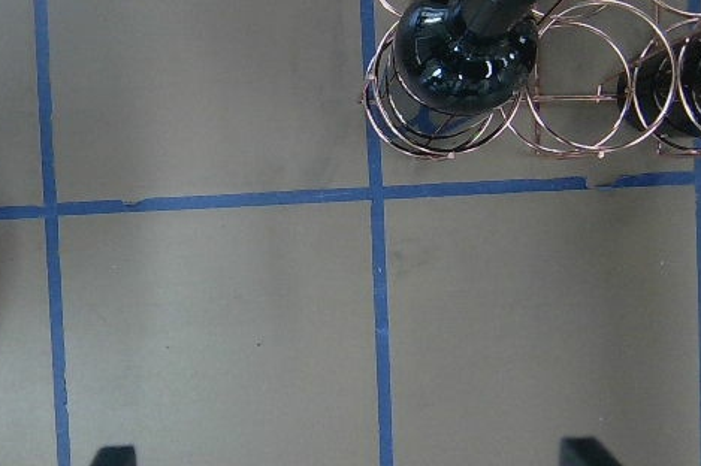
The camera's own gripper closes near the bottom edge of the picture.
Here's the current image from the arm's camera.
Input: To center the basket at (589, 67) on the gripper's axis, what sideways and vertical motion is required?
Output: Go 20 cm to the right and 12 cm up.
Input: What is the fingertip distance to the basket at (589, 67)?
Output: Estimated at 43 cm.
